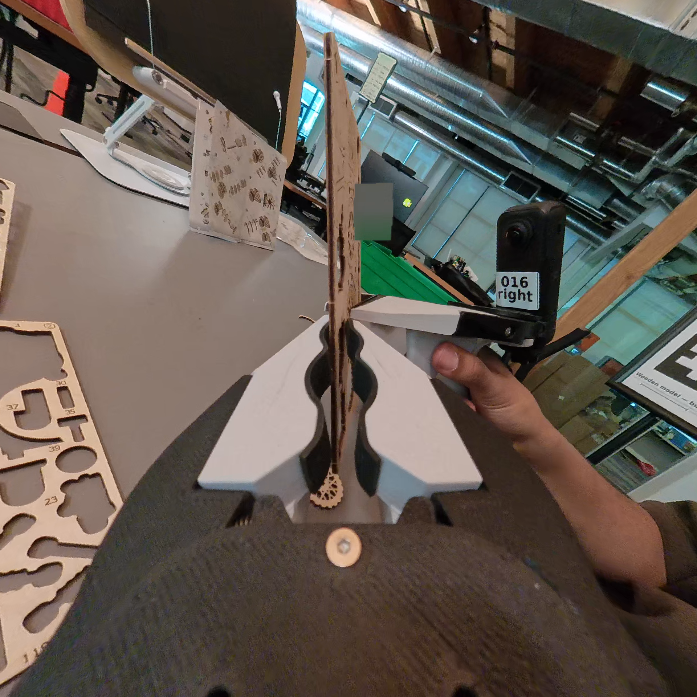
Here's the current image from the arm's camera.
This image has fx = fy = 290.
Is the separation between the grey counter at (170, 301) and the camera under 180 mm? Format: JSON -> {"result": false}
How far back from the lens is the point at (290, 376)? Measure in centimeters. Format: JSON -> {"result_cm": 9.5}
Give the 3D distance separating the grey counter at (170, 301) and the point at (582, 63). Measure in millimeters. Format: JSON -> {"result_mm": 5171}
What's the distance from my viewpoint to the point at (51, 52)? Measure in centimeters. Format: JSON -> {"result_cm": 113.3}
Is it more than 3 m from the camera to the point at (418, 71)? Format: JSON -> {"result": true}
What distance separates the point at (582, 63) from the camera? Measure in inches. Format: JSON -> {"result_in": 129.0}
